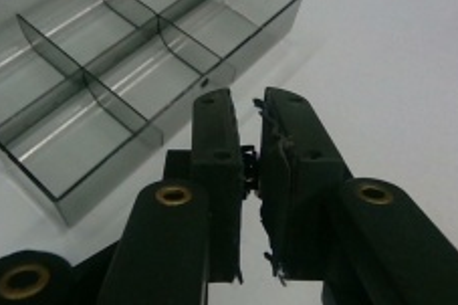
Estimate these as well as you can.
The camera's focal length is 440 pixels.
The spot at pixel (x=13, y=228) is 0.0 centimetres above the table.
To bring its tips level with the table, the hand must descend 11.8 centimetres.
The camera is 21.5 centimetres above the table.
